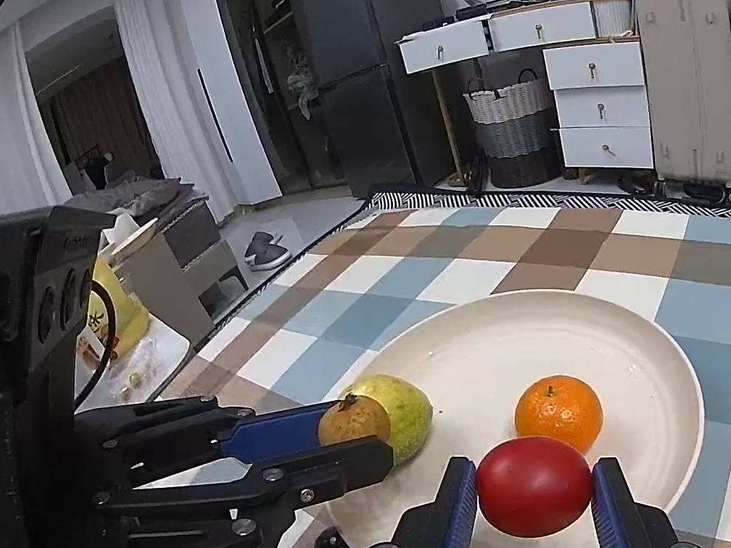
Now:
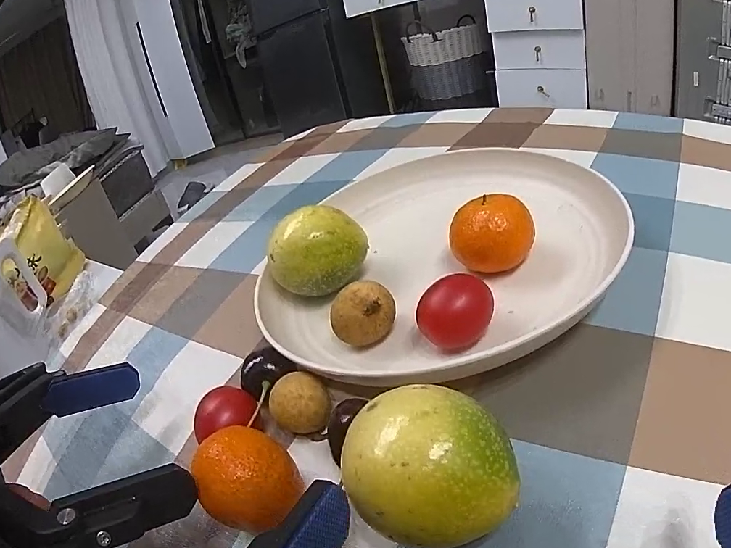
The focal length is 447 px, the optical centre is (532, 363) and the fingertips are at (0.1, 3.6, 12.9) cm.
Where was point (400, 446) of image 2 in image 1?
out of view
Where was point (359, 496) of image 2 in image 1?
out of view
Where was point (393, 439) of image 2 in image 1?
out of view
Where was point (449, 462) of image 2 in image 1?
out of view
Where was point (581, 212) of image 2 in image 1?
[650, 376]
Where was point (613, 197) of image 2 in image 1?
[682, 365]
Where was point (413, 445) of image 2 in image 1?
out of view
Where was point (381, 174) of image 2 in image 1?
[443, 314]
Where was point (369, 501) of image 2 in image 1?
out of view
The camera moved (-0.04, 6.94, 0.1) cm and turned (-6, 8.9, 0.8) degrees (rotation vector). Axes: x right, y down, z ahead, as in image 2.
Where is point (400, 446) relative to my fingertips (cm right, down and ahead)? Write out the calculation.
In image 1: out of view, so can't triangulate
Depth ≈ 11.1 cm
Right of the camera ≈ -3.4 cm
Down from the camera ≈ 2.2 cm
From the fingertips = (right, down, depth) - fingertips = (-3.4, 2.2, 11.1) - (0.1, 3.6, 12.9) = (-3.5, -1.4, -1.8) cm
Between the fingers? no
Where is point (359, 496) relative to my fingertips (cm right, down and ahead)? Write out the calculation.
In image 1: out of view, so can't triangulate
Depth ≈ 11.3 cm
Right of the camera ≈ -4.8 cm
Down from the camera ≈ 3.7 cm
From the fingertips = (right, down, depth) - fingertips = (-4.8, 3.7, 11.3) - (0.1, 3.6, 12.9) = (-4.9, 0.1, -1.6) cm
Between the fingers? maybe
